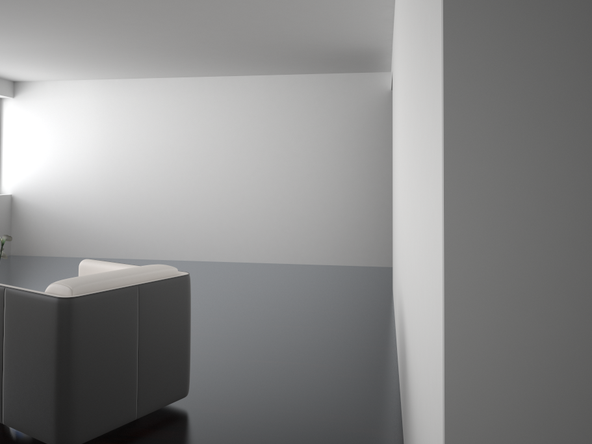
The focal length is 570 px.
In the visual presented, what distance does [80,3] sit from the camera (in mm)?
4294

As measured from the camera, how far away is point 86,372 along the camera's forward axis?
2.45 meters

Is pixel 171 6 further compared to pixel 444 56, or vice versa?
pixel 171 6

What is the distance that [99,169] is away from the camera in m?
7.94

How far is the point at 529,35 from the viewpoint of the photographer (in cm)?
79

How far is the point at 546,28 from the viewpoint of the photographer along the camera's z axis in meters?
0.78

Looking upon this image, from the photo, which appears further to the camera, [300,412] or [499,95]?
[300,412]

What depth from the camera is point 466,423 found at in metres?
0.85

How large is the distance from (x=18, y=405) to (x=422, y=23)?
91.9 inches

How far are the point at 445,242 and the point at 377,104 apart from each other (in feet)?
21.9

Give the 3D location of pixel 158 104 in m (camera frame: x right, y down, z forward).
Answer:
(-1.89, -1.61, 7.74)

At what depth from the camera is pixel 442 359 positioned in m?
0.85

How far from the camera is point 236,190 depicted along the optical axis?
7659mm

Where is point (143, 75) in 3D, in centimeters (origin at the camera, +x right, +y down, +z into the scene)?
(-204, -196, 747)

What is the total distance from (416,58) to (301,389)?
2.24 metres

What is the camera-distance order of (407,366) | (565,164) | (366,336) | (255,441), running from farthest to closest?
(366,336) → (255,441) → (407,366) → (565,164)

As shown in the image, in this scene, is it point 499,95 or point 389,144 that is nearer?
point 499,95

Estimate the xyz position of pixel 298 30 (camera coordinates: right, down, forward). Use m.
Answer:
(0.03, -1.76, 5.11)

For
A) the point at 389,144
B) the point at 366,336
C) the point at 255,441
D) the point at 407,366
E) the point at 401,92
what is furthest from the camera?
the point at 389,144

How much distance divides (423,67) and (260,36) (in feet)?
14.6

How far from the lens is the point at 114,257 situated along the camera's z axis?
8.00 m

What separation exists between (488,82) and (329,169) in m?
6.67

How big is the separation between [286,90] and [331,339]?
13.6 feet
